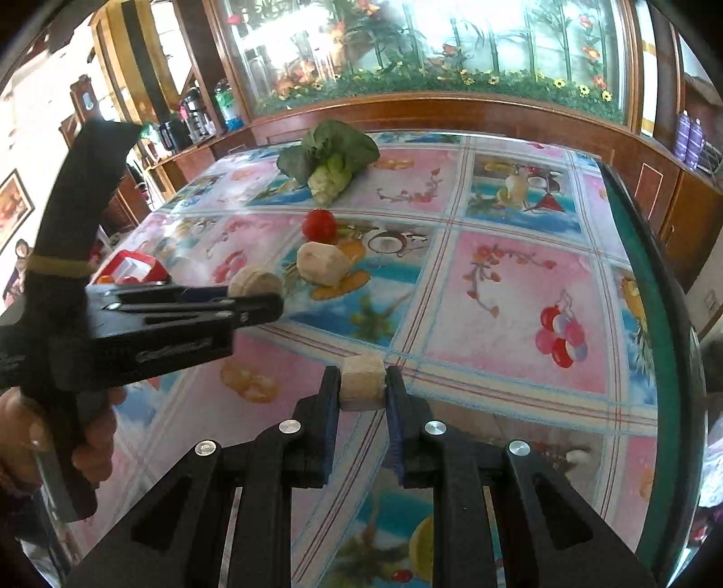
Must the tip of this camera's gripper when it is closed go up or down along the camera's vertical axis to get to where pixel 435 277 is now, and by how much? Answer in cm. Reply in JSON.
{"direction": "up", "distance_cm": 5.4}

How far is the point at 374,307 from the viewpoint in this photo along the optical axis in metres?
0.187

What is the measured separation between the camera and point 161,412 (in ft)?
0.529

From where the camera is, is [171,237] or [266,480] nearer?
[266,480]

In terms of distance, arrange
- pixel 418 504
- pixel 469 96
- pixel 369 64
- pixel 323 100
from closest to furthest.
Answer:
pixel 418 504 → pixel 469 96 → pixel 369 64 → pixel 323 100

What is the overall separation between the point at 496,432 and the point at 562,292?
0.114 metres

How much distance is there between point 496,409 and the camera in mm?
127

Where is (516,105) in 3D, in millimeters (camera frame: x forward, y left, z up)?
(683, -557, 697)

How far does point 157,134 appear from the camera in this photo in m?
1.229

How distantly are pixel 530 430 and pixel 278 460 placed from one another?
124mm

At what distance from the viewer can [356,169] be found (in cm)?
30.2

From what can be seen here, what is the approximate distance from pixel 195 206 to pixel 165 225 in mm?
69

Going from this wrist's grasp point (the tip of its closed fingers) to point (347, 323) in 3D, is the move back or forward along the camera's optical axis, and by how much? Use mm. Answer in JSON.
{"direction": "forward", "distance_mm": 54}

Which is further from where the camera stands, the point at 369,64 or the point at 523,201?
the point at 369,64

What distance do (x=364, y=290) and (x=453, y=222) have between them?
106 mm

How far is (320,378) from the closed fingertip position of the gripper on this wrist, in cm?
4.1

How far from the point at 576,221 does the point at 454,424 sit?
0.232 m

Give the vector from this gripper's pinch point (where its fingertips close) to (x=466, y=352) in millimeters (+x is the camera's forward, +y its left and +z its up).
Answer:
(23, -61, 7)

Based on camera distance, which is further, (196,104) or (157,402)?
(196,104)

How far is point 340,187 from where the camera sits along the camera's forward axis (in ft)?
0.937

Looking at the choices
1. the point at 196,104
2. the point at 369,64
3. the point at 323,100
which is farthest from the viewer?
the point at 196,104

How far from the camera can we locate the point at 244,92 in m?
1.048

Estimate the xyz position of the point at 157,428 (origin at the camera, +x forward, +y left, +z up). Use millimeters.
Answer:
(152, 152, -95)

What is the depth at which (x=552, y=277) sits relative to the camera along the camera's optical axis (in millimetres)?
172

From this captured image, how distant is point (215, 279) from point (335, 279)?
0.134 meters

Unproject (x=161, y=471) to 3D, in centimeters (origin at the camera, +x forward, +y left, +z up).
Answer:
(12.9, 13.8, -11.8)

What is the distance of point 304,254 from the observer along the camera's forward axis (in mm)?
198
